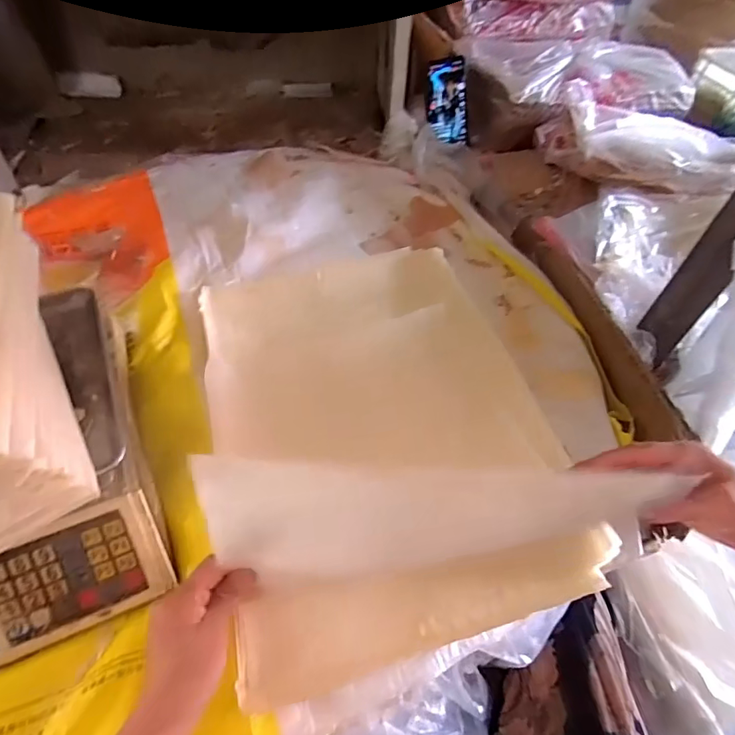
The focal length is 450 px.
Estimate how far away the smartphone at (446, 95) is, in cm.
81.9
